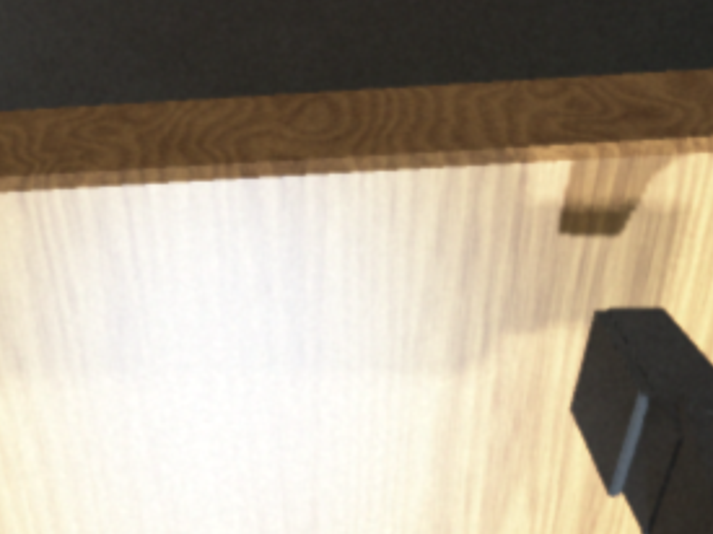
Which of pixel x=426, y=162 and pixel x=519, y=379 is at the front, depth-wise?
Answer: pixel x=426, y=162
Which of pixel x=379, y=491 and pixel x=530, y=278 is at the front, depth-wise?
Answer: pixel x=530, y=278
Which of pixel x=574, y=63 and pixel x=633, y=276 is at the front, depth-wise?
Answer: pixel x=633, y=276
Find the real distance, not the image one, between pixel x=530, y=278 and pixel x=379, y=491.
Answer: 61 millimetres
Need depth of pixel x=506, y=371 from the camera.
Answer: 200 millimetres
Length of the straight line joining pixel x=506, y=371 and pixel x=519, y=379?
Answer: 4 millimetres
What distance is there between pixel x=426, y=162 and pixel x=574, y=63?
Answer: 711 millimetres
